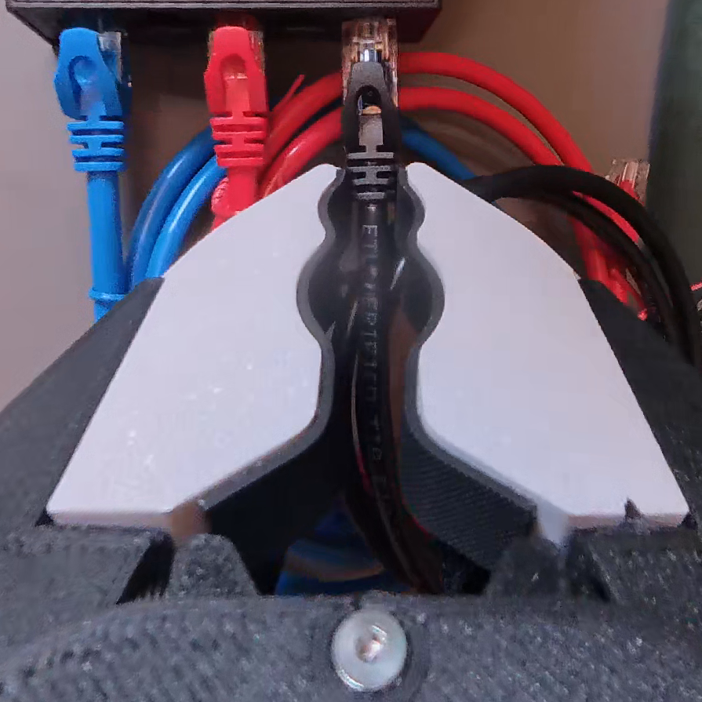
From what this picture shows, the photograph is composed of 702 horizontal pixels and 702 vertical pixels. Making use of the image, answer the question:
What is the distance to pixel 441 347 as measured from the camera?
85 millimetres

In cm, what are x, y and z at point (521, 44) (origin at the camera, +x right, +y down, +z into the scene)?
(5.7, -10.2, 19.1)

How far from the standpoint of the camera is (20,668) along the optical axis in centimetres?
5.6

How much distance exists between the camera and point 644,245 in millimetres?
170

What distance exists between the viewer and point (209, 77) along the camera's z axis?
0.117 meters

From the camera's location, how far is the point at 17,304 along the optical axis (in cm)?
13.4

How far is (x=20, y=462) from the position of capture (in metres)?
0.074

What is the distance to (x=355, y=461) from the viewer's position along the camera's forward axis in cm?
13.8

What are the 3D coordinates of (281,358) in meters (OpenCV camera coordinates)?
(-0.009, 0.000, 0.083)

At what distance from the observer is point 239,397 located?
0.079 meters

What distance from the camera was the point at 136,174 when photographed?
14.1cm

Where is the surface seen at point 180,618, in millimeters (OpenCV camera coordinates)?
(-14, 21, 58)
